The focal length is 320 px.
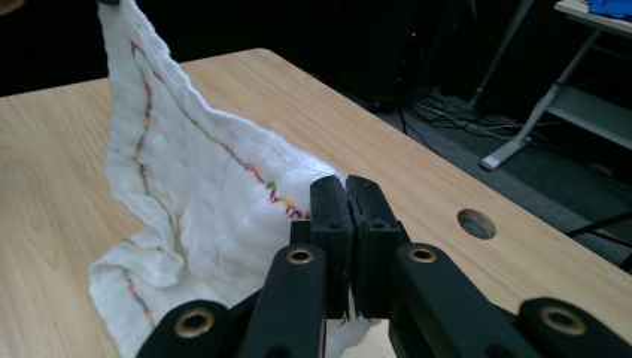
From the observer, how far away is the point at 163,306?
26.1 cm

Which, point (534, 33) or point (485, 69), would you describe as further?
point (485, 69)

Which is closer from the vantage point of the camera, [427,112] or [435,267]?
[435,267]

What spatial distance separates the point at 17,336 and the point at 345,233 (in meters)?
0.305

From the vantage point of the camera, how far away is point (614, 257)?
1247mm

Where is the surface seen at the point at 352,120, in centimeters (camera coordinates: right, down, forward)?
(6.3, -9.9, 53.7)

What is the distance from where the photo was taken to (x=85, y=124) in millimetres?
430

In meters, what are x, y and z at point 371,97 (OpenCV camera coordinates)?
(0.309, -0.444, 1.746)

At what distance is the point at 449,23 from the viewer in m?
1.650

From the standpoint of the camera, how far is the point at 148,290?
0.268 meters

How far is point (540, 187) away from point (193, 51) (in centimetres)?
166.1

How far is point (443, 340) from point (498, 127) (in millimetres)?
2128

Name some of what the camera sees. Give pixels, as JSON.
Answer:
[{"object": "cloth", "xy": [185, 196]}]

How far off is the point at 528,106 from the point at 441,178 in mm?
1783

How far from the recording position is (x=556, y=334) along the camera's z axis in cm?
5.0

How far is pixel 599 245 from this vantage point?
50.58 inches

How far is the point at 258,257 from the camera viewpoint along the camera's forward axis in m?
0.149

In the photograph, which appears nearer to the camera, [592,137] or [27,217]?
[27,217]
